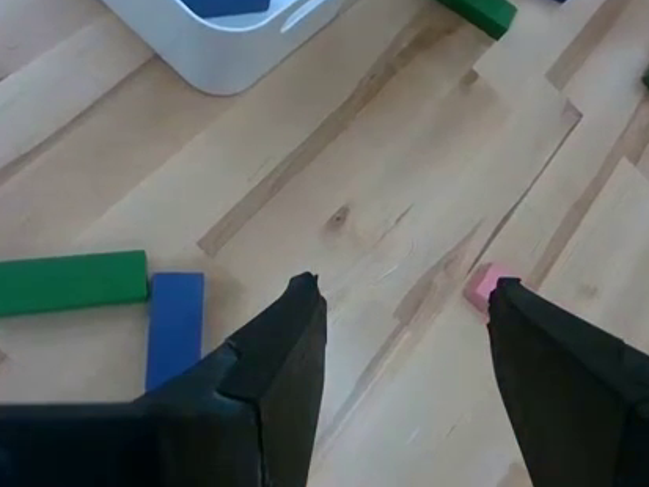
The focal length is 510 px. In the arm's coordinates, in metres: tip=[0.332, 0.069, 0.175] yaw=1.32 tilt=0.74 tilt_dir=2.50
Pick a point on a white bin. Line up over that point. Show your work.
White bin: at (220, 51)
Spot straight below the gripper: (273, 347)
Error right in the image ≈ -0.042 m
Error up in the image ≈ 0.133 m
Image right, in the arm's axes = (cos(yaw), sin(yaw)) = (cos(1.32), sin(1.32)) = (0.248, 0.969)
Image up, in the arm's axes = (-sin(yaw), cos(yaw)) = (-0.969, 0.248)
Move = error right × image right + error up × image up = -0.042 × (0.248, 0.969) + 0.133 × (-0.969, 0.248) = (-0.139, -0.008) m
Goal = tip + move = (0.332, 0.069) + (-0.139, -0.008) = (0.193, 0.061) m
Length of the move = √((-0.139)² + (-0.008)²) = 0.139 m
Lined up already (within 0.02 m)? 0.139 ≥ 0.02, so no
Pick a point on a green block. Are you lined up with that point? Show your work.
Green block: at (84, 281)
Spot straight below the gripper: (273, 347)
Error right in the image ≈ -0.093 m
Error up in the image ≈ 0.027 m
Image right, in the arm's axes = (cos(yaw), sin(yaw)) = (cos(1.32), sin(1.32)) = (0.248, 0.969)
Image up, in the arm's axes = (-sin(yaw), cos(yaw)) = (-0.969, 0.248)
Move = error right × image right + error up × image up = -0.093 × (0.248, 0.969) + 0.027 × (-0.969, 0.248) = (-0.049, -0.083) m
Goal = tip + move = (0.332, 0.069) + (-0.049, -0.083) = (0.283, -0.014) m
Length of the move = √((-0.049)² + (-0.083)²) = 0.096 m
Lined up (within 0.02 m)? 0.096 ≥ 0.02, so no
